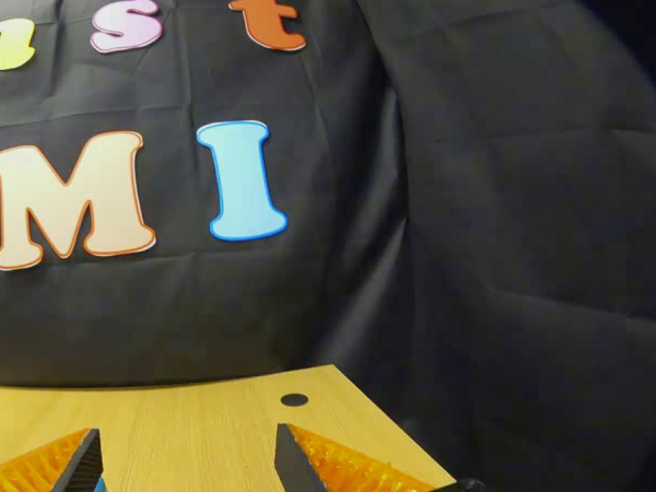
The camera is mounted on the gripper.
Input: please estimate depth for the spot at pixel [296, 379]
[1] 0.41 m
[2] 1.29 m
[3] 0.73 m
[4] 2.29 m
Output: 3
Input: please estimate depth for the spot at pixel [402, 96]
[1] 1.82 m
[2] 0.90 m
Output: 2
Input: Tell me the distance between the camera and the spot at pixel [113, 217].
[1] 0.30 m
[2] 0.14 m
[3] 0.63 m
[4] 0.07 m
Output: 3
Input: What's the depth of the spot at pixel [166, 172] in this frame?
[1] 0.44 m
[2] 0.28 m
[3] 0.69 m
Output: 3
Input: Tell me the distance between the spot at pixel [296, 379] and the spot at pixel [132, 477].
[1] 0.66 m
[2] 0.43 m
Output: 2
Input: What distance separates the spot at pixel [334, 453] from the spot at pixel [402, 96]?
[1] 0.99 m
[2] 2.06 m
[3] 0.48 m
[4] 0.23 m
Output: 1
